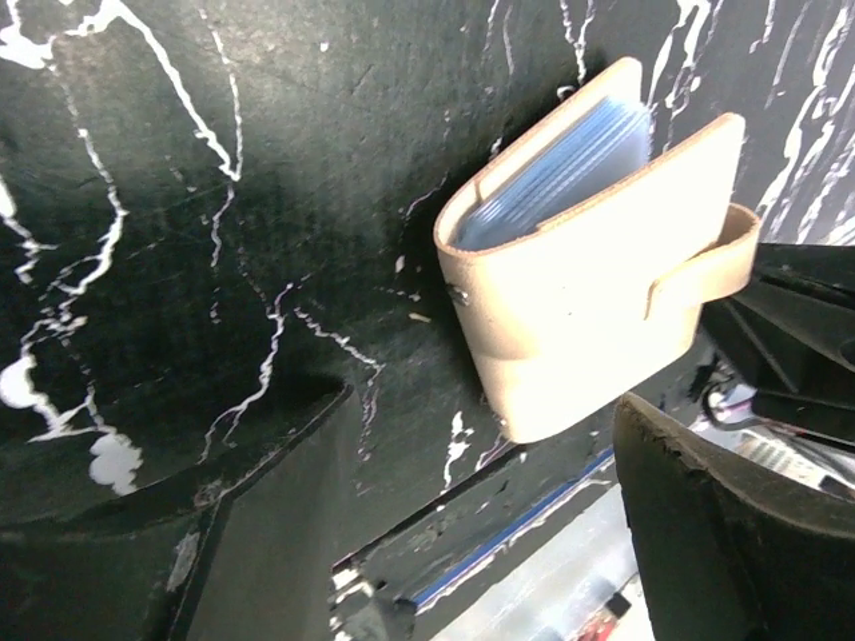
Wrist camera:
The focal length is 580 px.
Quick check: width of the card holder @ (596, 241)? Report lengths in inches.
around 3.3 in

Estimate the distance from the camera to the card holder @ (596, 241). Report lengths in inches.
around 5.2 in

